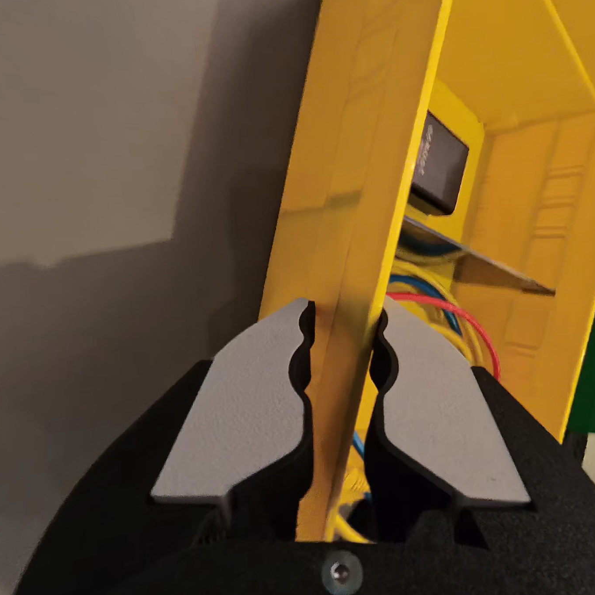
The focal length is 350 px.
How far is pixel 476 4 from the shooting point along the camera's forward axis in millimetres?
191

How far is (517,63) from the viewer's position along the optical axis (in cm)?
21.7

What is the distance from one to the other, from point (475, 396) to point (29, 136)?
0.572 ft

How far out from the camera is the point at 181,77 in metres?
0.172

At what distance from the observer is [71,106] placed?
154 millimetres

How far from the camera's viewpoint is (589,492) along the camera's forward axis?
0.178ft

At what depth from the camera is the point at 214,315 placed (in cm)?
19.0

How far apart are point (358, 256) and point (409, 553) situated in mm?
93

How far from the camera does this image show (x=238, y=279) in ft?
0.640

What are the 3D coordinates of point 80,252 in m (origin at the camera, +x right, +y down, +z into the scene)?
(-0.085, -0.016, 0.160)

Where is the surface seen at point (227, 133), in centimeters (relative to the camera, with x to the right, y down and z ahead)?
(-3.1, -7.7, 18.4)

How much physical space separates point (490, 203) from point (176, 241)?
23.9 cm

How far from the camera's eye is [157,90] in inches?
6.62

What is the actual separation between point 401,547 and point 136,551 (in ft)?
0.134

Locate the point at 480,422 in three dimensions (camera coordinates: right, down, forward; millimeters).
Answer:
(40, 28, 70)

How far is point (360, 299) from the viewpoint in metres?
0.119
